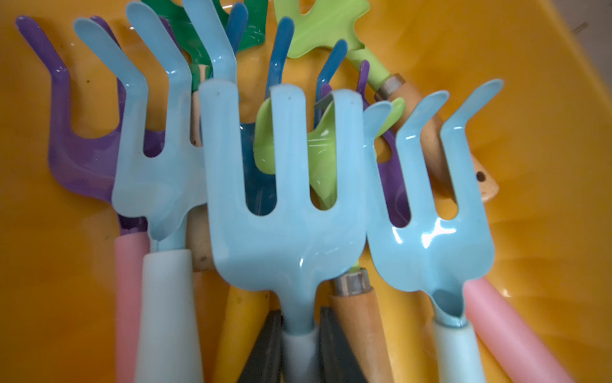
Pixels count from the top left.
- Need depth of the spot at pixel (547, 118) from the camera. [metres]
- 0.09m, roughly.
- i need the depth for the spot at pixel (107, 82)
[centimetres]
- 13cm, roughly.
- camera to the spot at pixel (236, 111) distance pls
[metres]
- About 0.08m from the camera.
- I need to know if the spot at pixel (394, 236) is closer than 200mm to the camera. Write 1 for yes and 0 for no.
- 1
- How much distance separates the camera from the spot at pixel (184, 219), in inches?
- The spot at pixel (184, 219) sits about 4in away.
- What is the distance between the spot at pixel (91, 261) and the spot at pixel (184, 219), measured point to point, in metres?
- Straight line: 0.06m.
